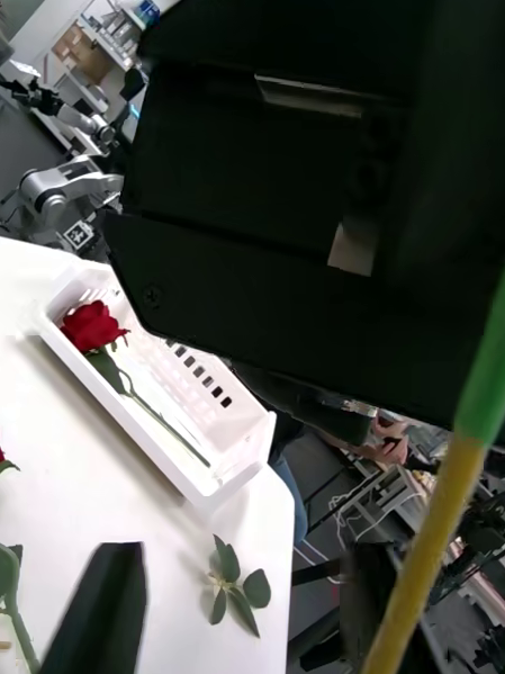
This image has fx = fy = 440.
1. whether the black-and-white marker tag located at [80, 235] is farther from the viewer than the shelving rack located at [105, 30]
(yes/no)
No.
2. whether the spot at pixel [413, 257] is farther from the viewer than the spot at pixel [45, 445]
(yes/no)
No.
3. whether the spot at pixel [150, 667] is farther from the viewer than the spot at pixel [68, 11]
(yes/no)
No.
